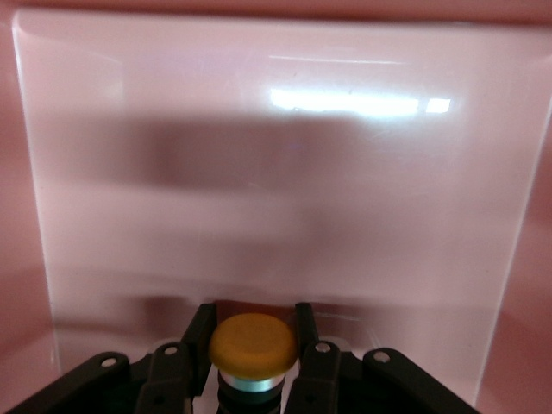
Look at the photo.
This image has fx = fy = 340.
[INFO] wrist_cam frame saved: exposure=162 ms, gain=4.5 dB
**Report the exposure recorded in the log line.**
The recorded exposure is 162 ms.

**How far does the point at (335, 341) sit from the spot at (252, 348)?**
around 4.7 cm

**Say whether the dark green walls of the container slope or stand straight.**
The container's walls are pink, not dark green, and they appear to slope outward from the base.

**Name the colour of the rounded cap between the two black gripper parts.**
The rounded cap is a yellowish orange.

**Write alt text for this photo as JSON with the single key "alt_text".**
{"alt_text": "View down into an empty, shiny pink bin, with black gripper parts and an orange rounded cap at the bottom edge."}

